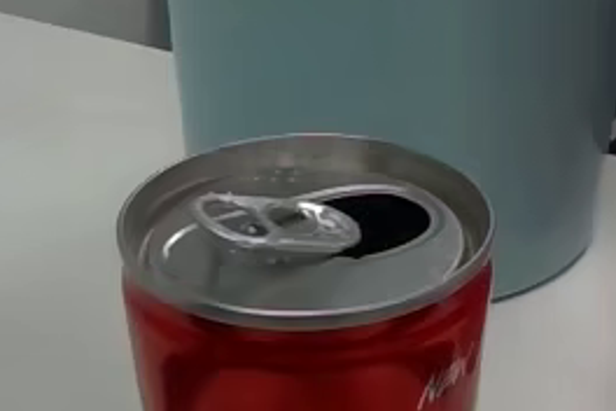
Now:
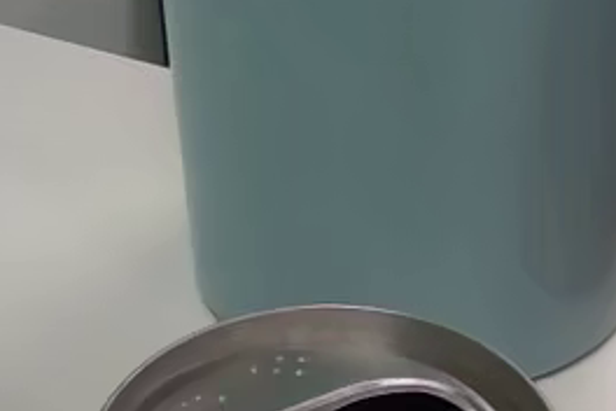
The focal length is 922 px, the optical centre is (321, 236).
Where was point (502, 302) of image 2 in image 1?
hidden
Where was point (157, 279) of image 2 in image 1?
hidden
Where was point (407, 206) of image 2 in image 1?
[375, 132]
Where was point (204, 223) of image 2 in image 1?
hidden
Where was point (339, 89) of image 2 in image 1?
[315, 24]
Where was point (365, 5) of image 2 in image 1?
out of view
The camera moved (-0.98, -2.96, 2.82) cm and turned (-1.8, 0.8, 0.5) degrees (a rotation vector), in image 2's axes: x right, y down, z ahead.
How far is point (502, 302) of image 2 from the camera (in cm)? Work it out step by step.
Match in image 1: hidden, so can't triangulate
Depth by eye ≈ 24.3 cm
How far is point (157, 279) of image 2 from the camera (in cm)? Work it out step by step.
Match in image 1: hidden, so can't triangulate
Depth by eye ≈ 31.0 cm
